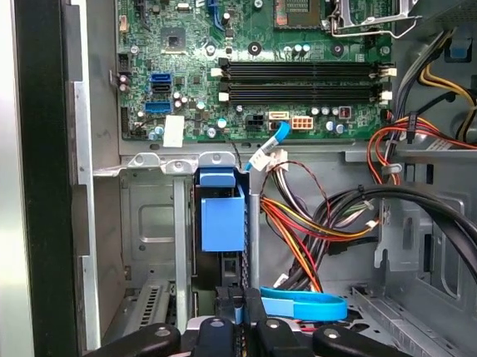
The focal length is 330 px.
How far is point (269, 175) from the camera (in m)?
0.304
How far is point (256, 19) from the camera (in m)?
0.289
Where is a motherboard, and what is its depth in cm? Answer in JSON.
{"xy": [231, 51], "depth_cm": 29.0}
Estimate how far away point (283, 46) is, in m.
0.292
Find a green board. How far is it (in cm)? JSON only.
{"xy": [187, 61], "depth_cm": 28.9}
